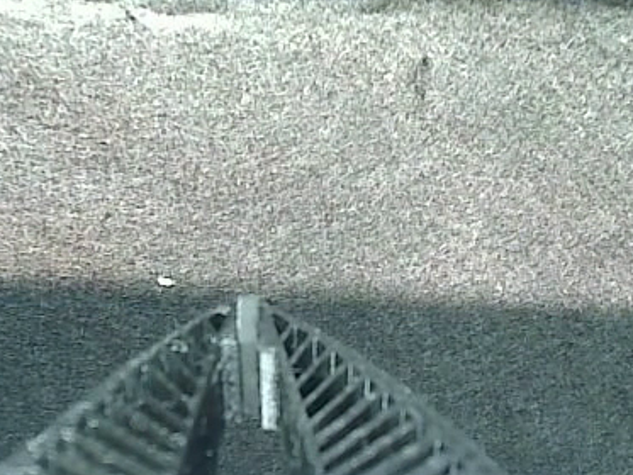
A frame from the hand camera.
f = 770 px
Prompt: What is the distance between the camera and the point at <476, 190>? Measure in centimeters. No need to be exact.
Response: roughly 20 cm

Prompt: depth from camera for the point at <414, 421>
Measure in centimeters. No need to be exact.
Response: roughly 10 cm

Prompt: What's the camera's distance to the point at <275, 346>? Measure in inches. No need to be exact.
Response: roughly 5 in

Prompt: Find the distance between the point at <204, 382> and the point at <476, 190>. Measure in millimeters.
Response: roughly 112 mm

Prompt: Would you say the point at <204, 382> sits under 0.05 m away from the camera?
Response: no

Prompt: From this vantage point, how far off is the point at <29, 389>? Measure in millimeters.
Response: roughly 215 mm

